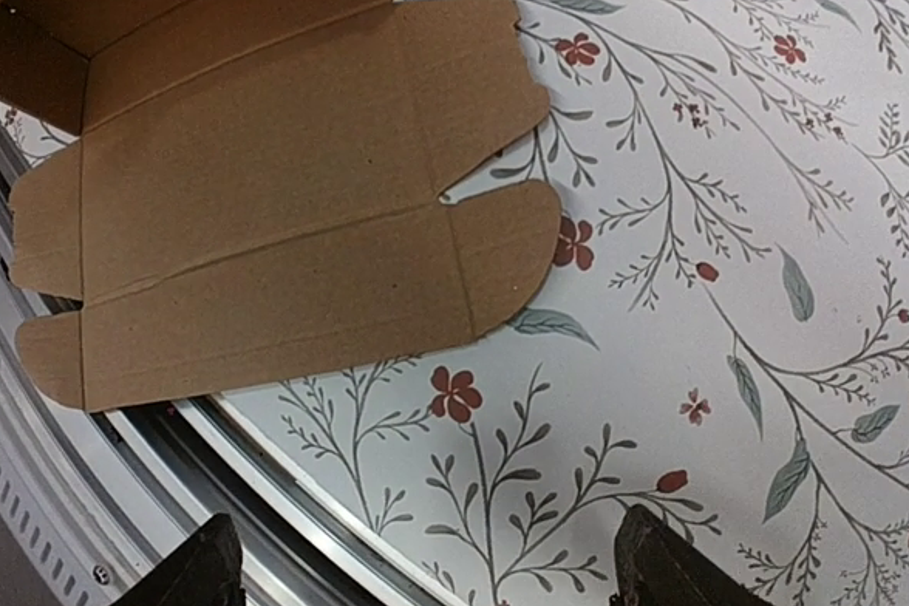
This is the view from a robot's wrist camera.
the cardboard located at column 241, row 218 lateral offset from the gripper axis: 3 inches to the left.
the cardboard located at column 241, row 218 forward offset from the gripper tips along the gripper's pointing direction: 5 inches.
